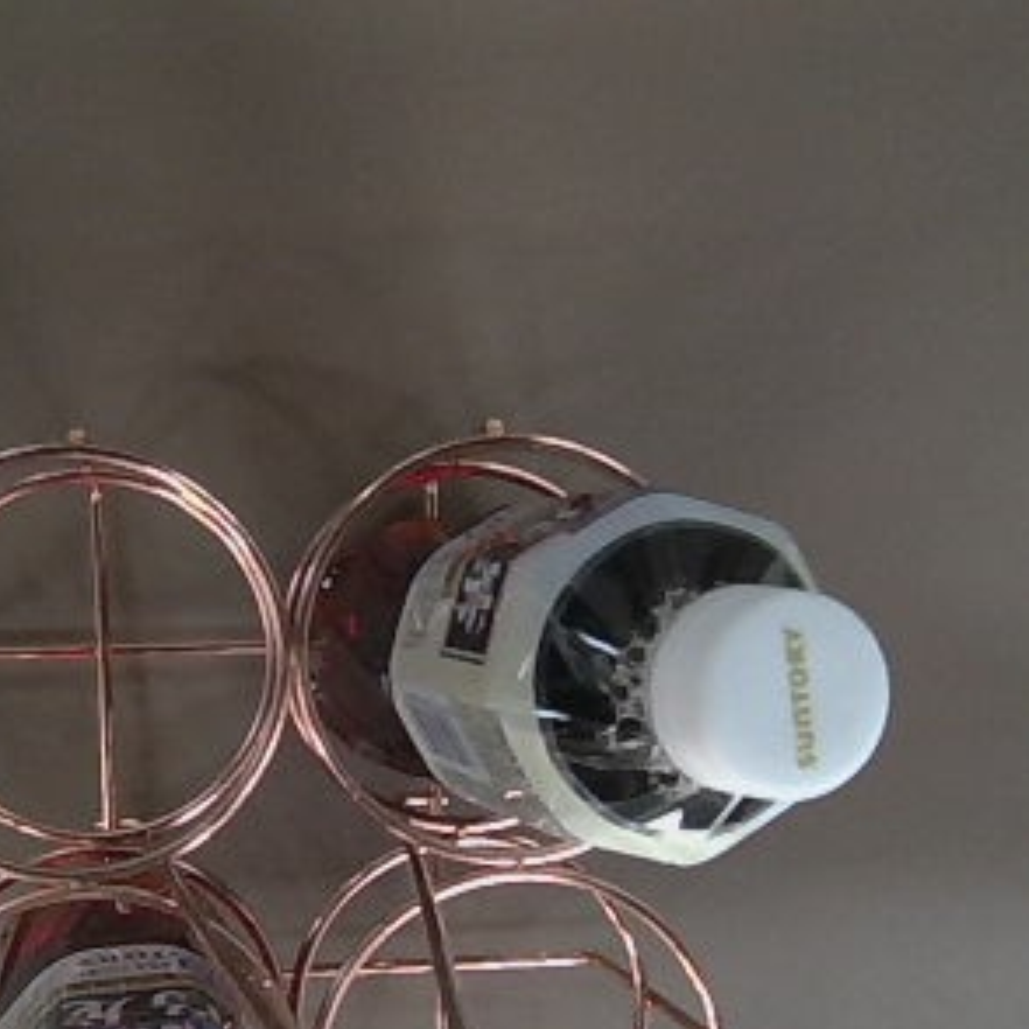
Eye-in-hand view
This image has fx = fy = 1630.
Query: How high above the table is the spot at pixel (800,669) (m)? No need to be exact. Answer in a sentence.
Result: Measured up from the table, the spot at pixel (800,669) is at 0.21 metres.
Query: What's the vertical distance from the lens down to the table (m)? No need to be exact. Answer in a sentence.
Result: The lens's height over the table is 0.44 metres.
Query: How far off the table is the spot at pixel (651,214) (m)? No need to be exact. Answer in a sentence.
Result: The spot at pixel (651,214) is 0.00 metres above the table.
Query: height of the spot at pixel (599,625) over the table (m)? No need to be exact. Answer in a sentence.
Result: Relative to the table, the height of the spot at pixel (599,625) is 0.18 metres.
